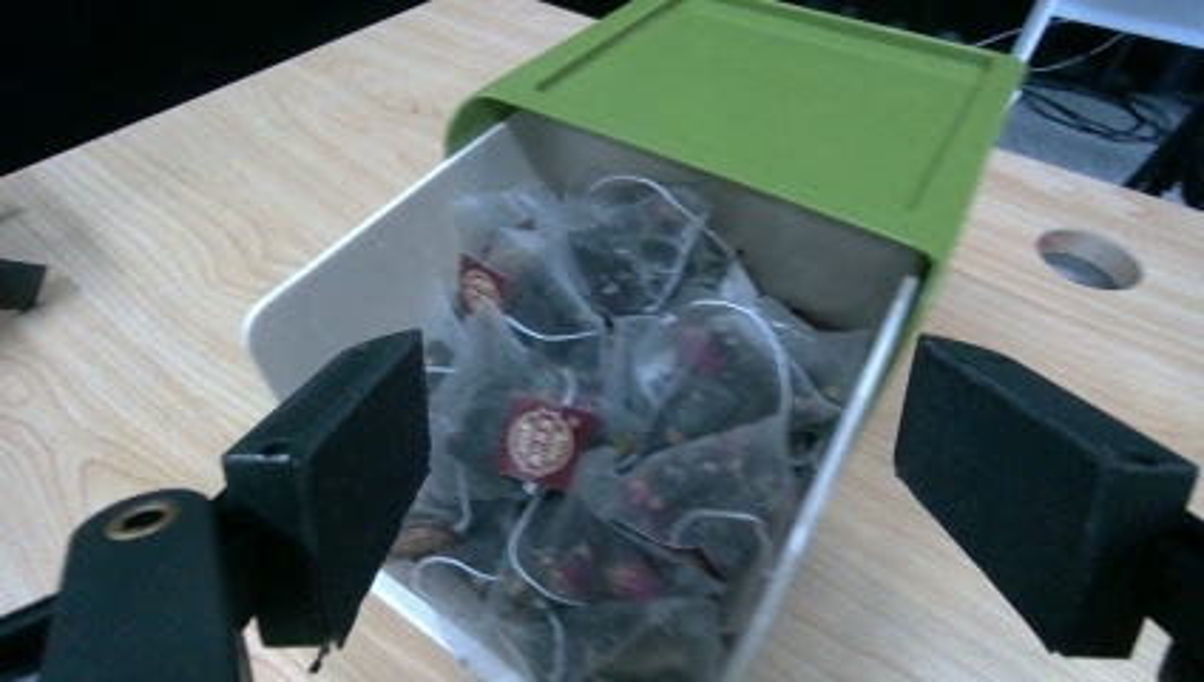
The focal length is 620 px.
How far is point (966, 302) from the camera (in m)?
0.310
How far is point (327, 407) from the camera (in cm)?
7.0
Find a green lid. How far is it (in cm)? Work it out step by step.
Position in the image: (833, 109)
Edges: (536, 57), (984, 164)
Apparent size = sqrt((984 - 536)^2 + (164 - 57)^2) = 461 px
True size: about 13.9 cm
Distance from the camera = focal length * true size / apparent size = 620 * 13.9 / 461 = 18.7 cm
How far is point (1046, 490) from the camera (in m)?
0.068
